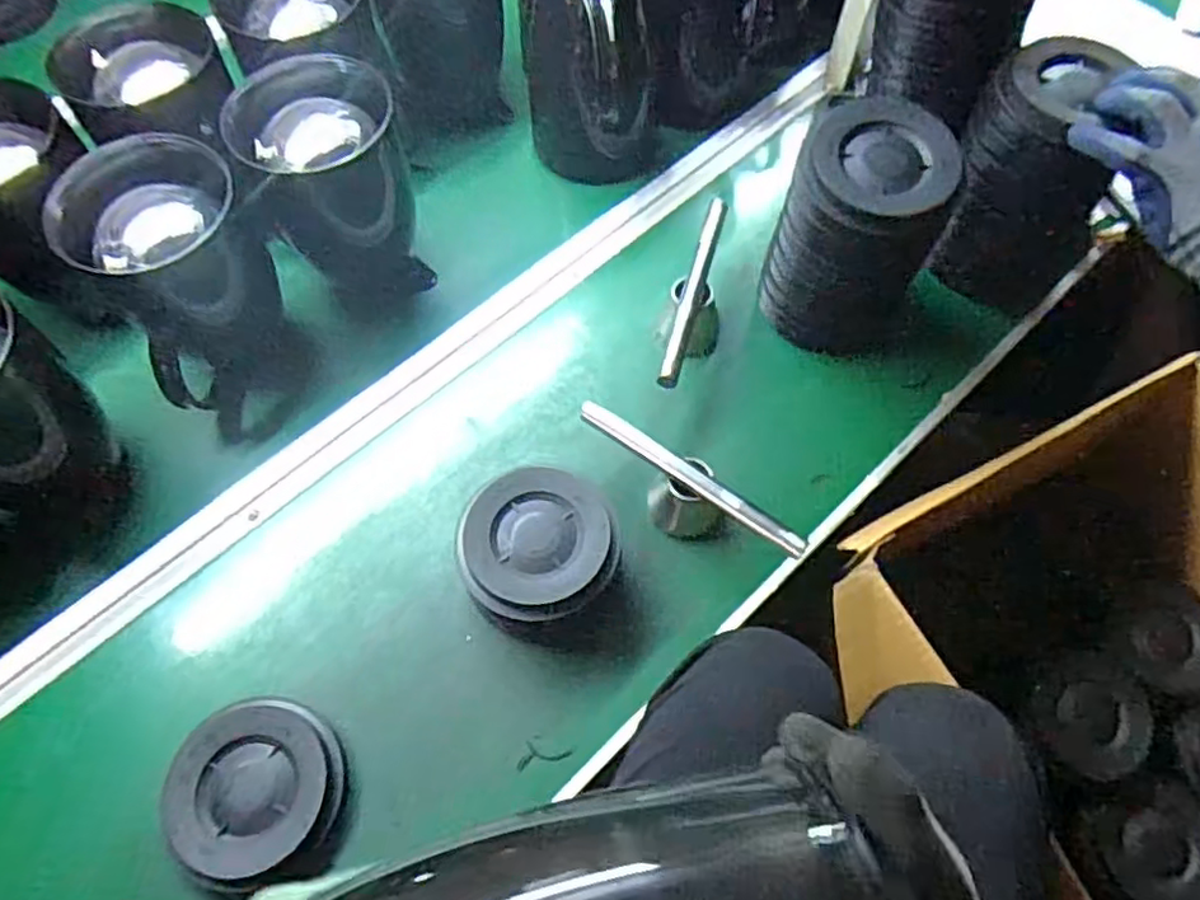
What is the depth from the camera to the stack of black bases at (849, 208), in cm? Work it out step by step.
Edge pixels: (901, 98), (815, 352)
Actual span parallel to the image plane ≈ 23.0 cm
Span in the image = √((901 − 815)² + (352 − 98)²) = 268 px
Focal length ≈ 780 px
Distance from the camera = focal length × actual span / span in the image = 780 × 23.0 / 268 = 66.9 cm
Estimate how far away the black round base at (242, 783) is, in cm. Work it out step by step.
Edge pixels: (252, 699), (252, 891)
Actual span parallel to the image plane ≈ 13.5 cm
Span in the image = 891 − 699 = 192 px
Distance from the camera = focal length × actual span / span in the image = 780 × 13.5 / 192 = 54.8 cm
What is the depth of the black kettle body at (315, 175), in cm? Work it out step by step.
Edge pixels: (304, 54), (362, 294)
Actual span parallel to the image plane ≈ 21.8 cm
Span in the image = √((362 − 304)² + (294 − 54)²) = 247 px
Distance from the camera = focal length × actual span / span in the image = 780 × 21.8 / 247 = 68.8 cm
